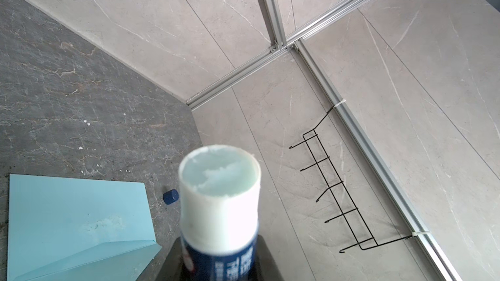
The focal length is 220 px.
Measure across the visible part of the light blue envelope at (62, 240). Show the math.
Real span ≈ 21.6 cm
Edge pixels: (8, 239), (156, 244)
Span in the image = √((156 - 8)² + (244 - 239)²) = 148 px
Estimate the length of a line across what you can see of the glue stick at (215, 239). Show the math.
Real span ≈ 2.2 cm
Edge pixels: (181, 239), (256, 239)
Span in the image = 256 - 181 = 75 px
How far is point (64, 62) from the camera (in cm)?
40.6
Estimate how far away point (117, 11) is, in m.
0.502
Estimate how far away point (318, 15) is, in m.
0.775
